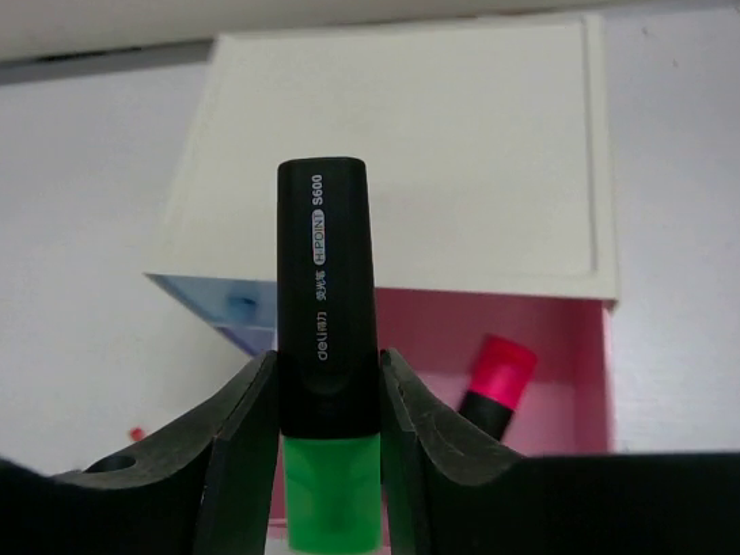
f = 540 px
Which one is less deep in the scene, the point at column 701, row 320 or the green highlighter located at column 322, row 263? The green highlighter located at column 322, row 263
Check which of the point at column 387, row 375 and the pink highlighter located at column 497, row 377 is farther from the camera. The pink highlighter located at column 497, row 377
Which object lies further away from the lens, the point at column 437, row 343 or the point at column 522, row 221? The point at column 437, row 343
Find the distance between the point at column 524, row 307 and the camera. In inches, please. 12.2 inches
Between the point at column 732, row 362 and the point at column 303, row 339, which is at greater depth? The point at column 732, row 362
